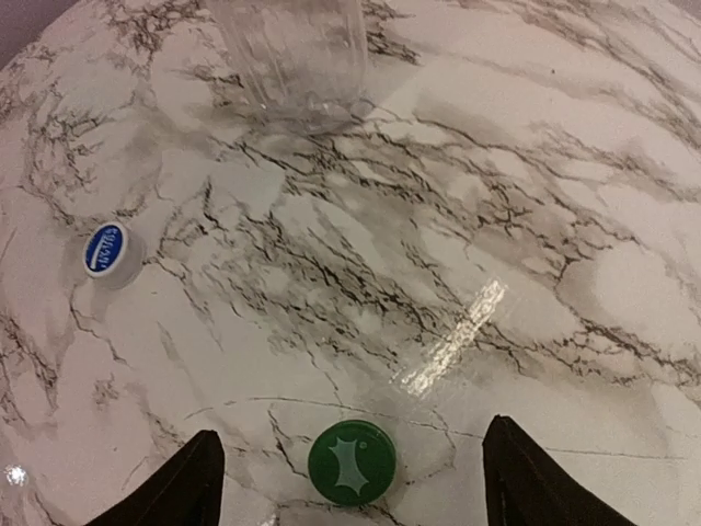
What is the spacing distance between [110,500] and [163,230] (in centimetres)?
13.1

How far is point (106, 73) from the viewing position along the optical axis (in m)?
0.249

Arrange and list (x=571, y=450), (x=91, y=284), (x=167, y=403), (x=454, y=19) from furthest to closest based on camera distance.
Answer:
1. (x=454, y=19)
2. (x=91, y=284)
3. (x=167, y=403)
4. (x=571, y=450)

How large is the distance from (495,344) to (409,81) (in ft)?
0.470

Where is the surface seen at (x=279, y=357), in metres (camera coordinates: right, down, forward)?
(-0.023, 0.037, 0.140)

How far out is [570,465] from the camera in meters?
0.107

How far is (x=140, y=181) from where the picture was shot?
18.8cm

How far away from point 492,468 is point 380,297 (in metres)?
0.076

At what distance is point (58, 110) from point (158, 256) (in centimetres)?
21.5

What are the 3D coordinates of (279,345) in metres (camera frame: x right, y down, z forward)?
(-0.023, 0.033, 0.141)

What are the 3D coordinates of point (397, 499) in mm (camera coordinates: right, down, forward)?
(20, 83, 113)

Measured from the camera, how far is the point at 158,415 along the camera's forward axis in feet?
0.443

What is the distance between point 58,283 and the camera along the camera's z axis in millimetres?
170

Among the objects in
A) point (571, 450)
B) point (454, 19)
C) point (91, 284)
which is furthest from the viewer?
point (454, 19)

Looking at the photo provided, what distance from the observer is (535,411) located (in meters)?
0.118

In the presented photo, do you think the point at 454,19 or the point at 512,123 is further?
the point at 454,19

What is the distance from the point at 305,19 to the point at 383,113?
0.385 feet

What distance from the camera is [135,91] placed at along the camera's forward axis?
22.7 cm

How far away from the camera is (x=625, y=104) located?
16.8cm

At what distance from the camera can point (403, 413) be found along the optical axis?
0.126 meters

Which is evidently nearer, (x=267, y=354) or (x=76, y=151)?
(x=267, y=354)

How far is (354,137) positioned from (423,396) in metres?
0.121

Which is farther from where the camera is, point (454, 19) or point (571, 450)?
point (454, 19)
